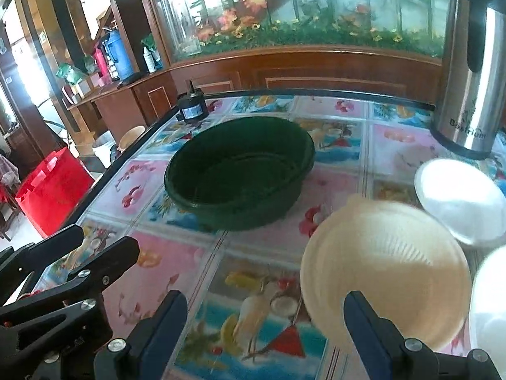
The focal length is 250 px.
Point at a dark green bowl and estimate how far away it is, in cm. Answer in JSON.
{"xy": [241, 173], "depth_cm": 34.5}
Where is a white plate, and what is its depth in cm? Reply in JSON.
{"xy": [453, 191], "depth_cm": 25.0}
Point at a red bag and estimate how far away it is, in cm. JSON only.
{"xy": [61, 180], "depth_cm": 52.5}
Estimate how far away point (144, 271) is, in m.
0.270
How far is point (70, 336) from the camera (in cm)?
6.8
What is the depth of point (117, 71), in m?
1.218
